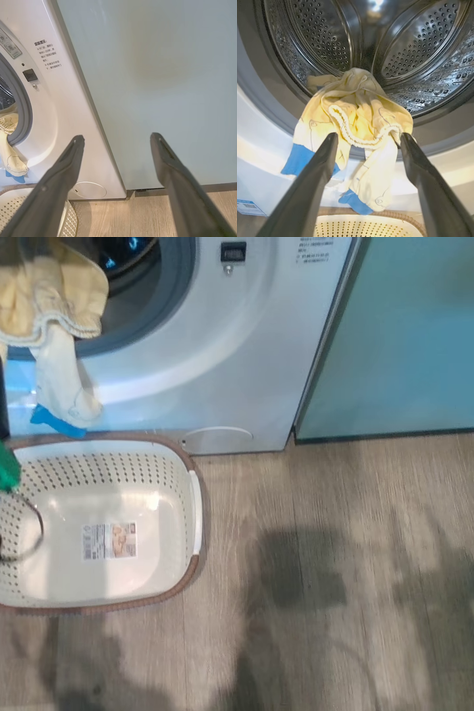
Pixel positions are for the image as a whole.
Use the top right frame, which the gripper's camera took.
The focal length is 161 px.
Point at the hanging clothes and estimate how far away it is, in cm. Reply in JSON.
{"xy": [357, 112], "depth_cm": 24.4}
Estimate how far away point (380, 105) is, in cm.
25.5
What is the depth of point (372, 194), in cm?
24.4
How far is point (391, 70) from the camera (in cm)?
54.1
